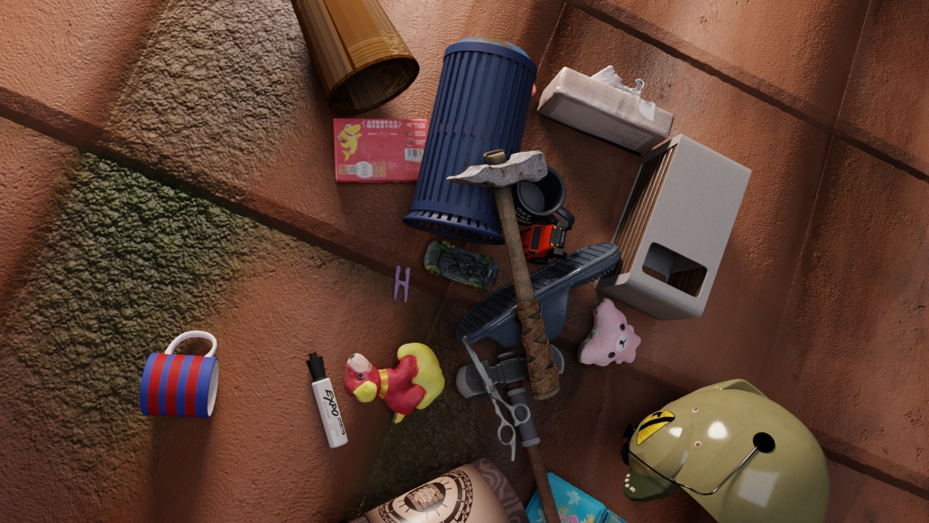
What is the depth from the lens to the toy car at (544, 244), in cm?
92.4
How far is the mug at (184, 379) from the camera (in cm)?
82.9
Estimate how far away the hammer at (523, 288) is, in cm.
82.4
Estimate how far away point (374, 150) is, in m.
0.923
